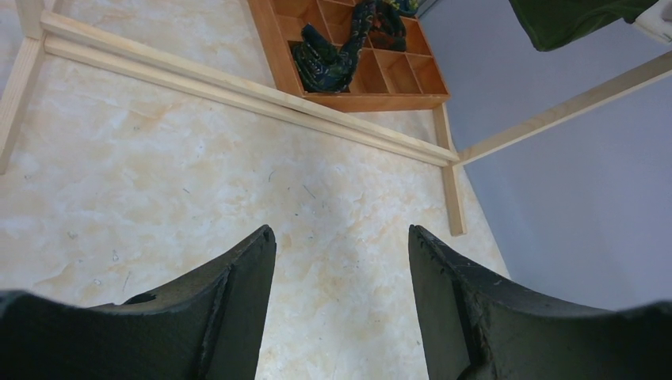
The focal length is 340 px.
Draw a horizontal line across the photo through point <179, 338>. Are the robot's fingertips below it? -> No.
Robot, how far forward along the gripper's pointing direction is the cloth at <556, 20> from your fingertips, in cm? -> About 29.6cm along the axis.
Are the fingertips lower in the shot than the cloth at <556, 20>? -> Yes.
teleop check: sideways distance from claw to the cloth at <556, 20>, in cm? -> Probably 23.3cm right.
